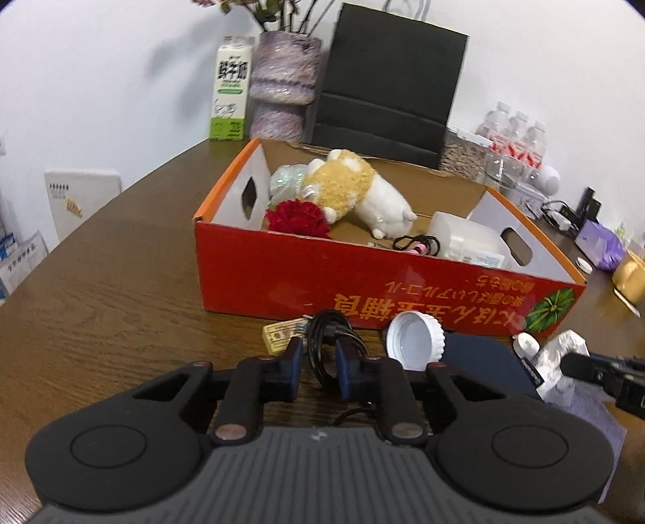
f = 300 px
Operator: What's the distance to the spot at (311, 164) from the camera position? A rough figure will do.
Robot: roughly 279 mm
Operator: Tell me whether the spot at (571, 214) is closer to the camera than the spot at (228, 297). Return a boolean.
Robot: false
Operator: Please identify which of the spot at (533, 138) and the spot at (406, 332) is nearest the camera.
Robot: the spot at (406, 332)
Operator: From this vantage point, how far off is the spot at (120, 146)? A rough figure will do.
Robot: roughly 691 mm
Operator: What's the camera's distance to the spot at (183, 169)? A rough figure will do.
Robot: roughly 421 mm
